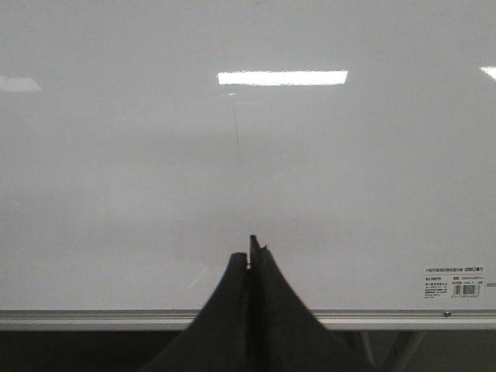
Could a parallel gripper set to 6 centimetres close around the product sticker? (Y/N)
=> Y
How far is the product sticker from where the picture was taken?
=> about 31.5 centimetres
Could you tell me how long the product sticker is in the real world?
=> about 4.8 centimetres
